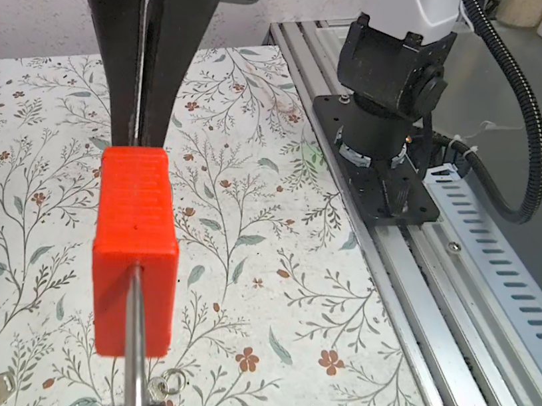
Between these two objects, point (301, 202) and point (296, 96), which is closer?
point (301, 202)

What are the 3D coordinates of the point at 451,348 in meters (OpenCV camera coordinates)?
(0.130, 0.104, 0.414)

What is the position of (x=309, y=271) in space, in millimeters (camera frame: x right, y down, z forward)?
(28, 57, 439)

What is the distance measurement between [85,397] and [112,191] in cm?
27.0

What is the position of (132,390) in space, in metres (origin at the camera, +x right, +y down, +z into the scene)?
(-0.027, 0.034, 0.085)

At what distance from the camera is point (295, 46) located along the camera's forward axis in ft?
2.35

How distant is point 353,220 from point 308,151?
0.334 ft

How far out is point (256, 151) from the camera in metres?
0.54

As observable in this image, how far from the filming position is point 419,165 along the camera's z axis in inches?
21.29

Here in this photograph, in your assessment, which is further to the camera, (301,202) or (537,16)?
(537,16)

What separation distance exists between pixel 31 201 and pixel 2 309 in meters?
0.13

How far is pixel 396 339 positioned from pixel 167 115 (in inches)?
12.61

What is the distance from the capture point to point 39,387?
0.32 m

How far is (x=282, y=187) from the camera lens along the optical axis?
0.51m

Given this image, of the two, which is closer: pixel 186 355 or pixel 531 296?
pixel 186 355

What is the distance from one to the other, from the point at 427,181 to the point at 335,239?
0.14 meters

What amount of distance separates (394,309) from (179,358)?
0.610 ft

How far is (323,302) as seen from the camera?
1.374 ft

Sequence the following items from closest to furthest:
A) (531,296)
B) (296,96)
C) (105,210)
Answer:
(105,210)
(531,296)
(296,96)

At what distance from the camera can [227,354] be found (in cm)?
37.0

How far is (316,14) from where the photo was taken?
2.543 ft

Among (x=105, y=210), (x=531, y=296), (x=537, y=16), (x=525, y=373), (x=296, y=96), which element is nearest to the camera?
(x=105, y=210)

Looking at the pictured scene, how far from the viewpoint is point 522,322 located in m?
0.44
